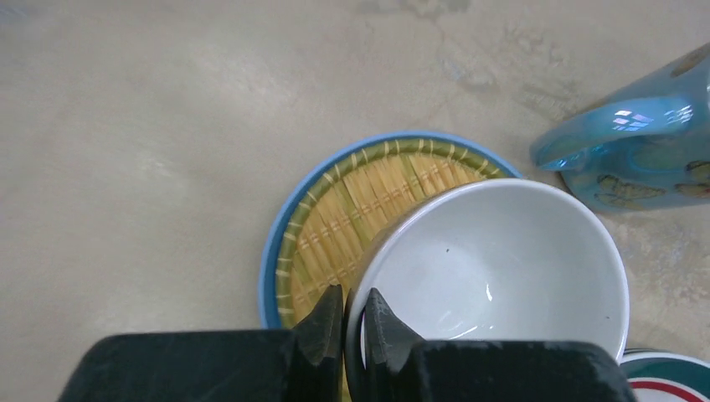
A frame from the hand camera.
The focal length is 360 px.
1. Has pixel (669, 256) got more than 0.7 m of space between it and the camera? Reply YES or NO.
NO
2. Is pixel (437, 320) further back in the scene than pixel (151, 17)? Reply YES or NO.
NO
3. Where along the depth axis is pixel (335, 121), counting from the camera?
about 0.263 m
